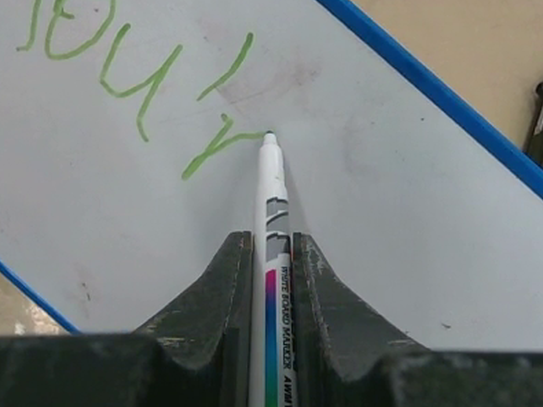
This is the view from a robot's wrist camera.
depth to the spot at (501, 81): 476 millimetres
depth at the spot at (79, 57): 202 millimetres
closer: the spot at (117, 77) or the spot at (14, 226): the spot at (117, 77)
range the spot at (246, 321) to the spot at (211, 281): 10 millimetres
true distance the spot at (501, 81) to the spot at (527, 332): 350 millimetres
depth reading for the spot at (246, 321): 105 millimetres
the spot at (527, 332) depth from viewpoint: 184 millimetres
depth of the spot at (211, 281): 106 millimetres
